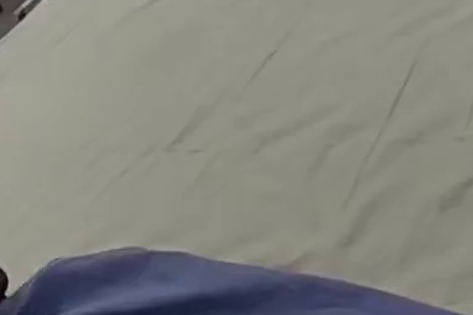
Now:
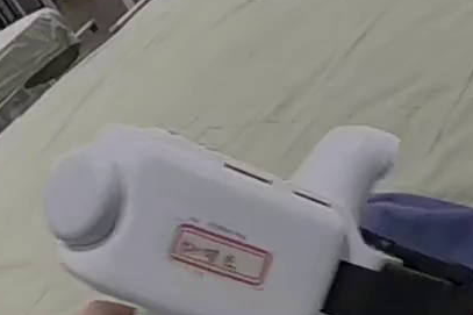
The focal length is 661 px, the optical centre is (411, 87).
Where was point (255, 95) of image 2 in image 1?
[156, 116]
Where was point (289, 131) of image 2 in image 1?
[193, 164]
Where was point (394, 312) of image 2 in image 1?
out of view
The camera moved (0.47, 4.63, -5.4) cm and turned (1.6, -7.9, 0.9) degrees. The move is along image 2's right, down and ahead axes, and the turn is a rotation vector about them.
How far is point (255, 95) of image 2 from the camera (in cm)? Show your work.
In image 1: (156, 116)
Lens distortion: too large to triangulate
Depth ≈ 79.5 cm
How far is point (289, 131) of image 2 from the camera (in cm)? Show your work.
In image 1: (193, 164)
Lens distortion: too large to triangulate
Depth ≈ 67.9 cm
